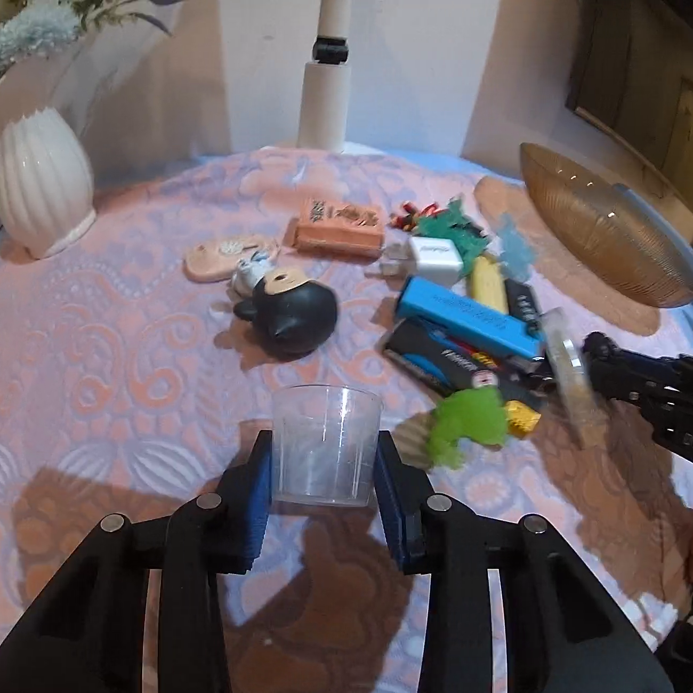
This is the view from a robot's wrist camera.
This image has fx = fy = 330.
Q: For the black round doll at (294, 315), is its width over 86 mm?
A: No.
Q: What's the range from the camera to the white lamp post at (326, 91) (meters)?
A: 0.233 m.
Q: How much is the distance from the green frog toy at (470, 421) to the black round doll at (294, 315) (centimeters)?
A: 7.8 cm.
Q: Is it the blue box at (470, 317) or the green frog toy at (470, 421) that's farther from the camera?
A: The blue box.
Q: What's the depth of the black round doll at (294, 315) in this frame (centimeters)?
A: 12.9 cm.
